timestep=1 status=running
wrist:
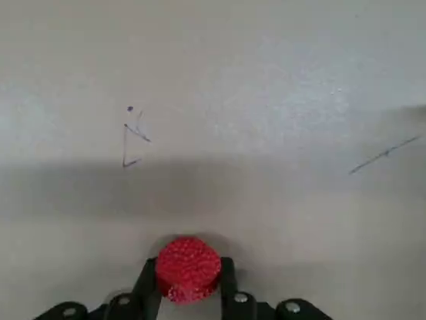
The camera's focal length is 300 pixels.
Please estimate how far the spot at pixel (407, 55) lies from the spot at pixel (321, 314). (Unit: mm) roughly 133 millimeters
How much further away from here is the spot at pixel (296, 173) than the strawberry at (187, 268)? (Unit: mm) roughly 22 millimeters
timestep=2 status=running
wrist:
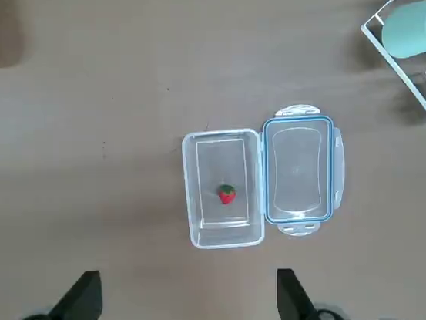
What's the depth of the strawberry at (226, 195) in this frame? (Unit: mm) roughly 546 millimeters
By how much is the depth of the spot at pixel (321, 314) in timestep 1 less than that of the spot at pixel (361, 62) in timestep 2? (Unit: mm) 448 millimeters
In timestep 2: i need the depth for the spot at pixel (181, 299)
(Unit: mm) roughly 601 millimeters
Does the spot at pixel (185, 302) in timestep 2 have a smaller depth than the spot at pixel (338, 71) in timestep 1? no
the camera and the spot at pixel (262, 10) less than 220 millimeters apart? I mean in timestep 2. no
